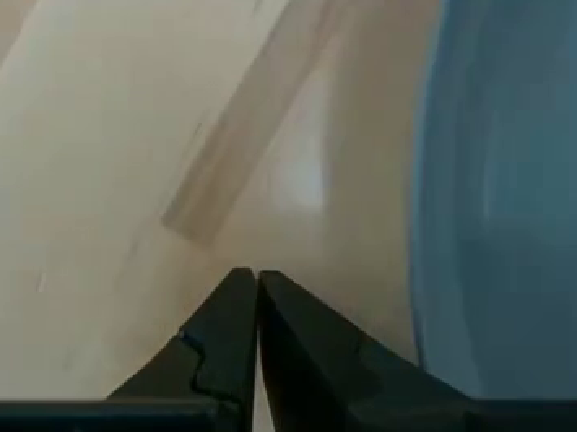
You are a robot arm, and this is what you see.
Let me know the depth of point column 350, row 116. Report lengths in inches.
4.5 inches
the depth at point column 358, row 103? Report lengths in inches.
4.5 inches
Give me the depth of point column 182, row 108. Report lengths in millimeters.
108 millimeters
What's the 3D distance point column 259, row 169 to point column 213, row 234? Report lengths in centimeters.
1.7 centimeters
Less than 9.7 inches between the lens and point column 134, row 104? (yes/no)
Yes
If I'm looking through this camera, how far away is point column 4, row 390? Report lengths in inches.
4.2 inches
